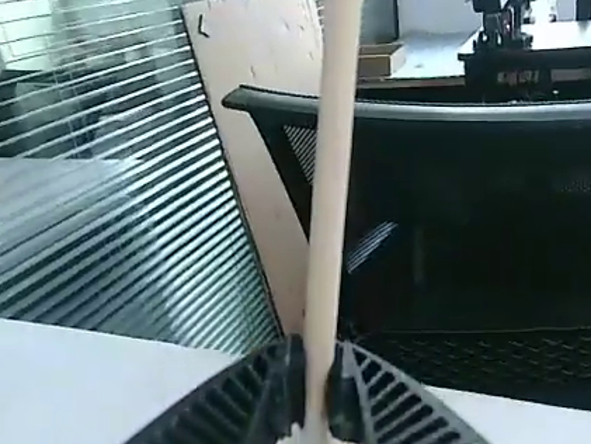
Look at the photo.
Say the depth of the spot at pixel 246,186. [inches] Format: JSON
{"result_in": 41.8}
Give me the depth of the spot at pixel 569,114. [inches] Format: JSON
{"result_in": 16.7}
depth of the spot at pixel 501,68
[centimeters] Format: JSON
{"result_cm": 100.1}
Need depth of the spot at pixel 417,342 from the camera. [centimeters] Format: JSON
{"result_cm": 66.5}
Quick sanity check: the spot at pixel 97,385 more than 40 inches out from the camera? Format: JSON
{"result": false}
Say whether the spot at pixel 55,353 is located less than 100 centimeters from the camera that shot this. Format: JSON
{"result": true}
